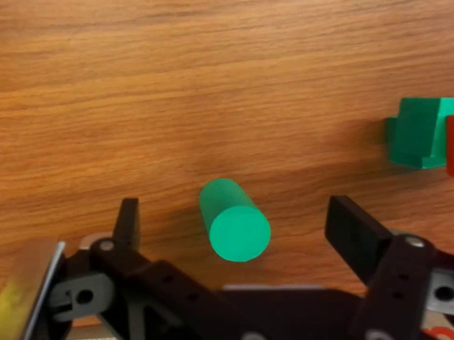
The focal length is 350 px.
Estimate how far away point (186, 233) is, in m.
0.232
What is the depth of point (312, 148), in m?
0.222
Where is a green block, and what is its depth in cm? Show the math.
Pixel: (419, 140)
Endpoints: (434, 158), (436, 97)
Size in the image = √((436 - 434)² + (158 - 97)²) = 61 px
Real size ≈ 2.8 cm
Depth = focal length × real size / size in the image = 350 × 2.8 / 61 = 16.1 cm
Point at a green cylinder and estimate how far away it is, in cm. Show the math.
Pixel: (238, 227)
Endpoints: (209, 238), (253, 203)
Size in the image = √((253 - 209)² + (238 - 203)²) = 56 px
Real size ≈ 2.9 cm
Depth = focal length × real size / size in the image = 350 × 2.9 / 56 = 18.1 cm
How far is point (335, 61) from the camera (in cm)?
21.2
